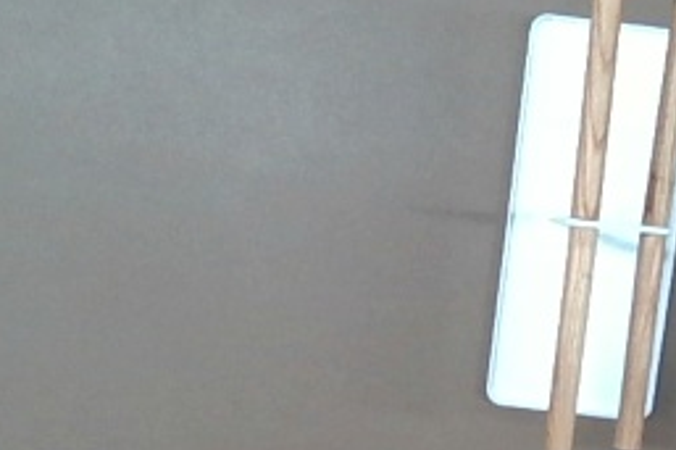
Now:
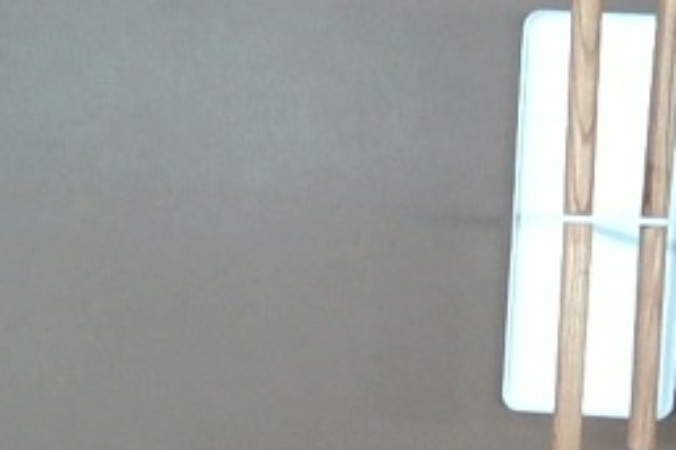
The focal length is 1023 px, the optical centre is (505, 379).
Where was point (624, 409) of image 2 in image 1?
[613, 410]
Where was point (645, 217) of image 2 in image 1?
[646, 225]
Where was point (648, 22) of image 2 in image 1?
[660, 35]
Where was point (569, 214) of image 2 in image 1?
[576, 218]
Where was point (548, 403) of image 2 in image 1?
[540, 401]
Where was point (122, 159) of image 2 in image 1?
[116, 130]
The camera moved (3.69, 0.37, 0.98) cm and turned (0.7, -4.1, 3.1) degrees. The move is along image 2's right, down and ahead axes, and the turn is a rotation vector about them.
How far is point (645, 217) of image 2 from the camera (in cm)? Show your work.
In image 1: (646, 225)
Lens distortion: small
Corrected for the turn = (646, 225) rotated by (-0.7, 4.1, -3.1) degrees = (713, 226)
Parallax in x = 713 - 645 = 68 px
Pixels from centre = 713 - 505 = 208 px
Depth = (focal length · move right - pixels from centre · move ahead) / parallax = (1023 · 3.69 - 208 · 0.98) / 68 = (3774.87 - 203.84) / 68 = 3571.03 / 68 = 52.5 cm
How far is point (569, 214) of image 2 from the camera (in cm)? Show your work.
In image 1: (576, 218)
Lens distortion: small
Corrected for the turn = (576, 218) rotated by (-0.7, 4.1, -3.1) degrees = (641, 224)
Parallax in x = 641 - 569 = 72 px
Pixels from centre = 641 - 505 = 136 px
Depth = (focal length · move right - pixels from centre · move ahead) / parallax = (1023 · 3.69 - 136 · 0.98) / 72 = (3774.87 - 133.28) / 72 = 3641.59 / 72 = 50.6 cm
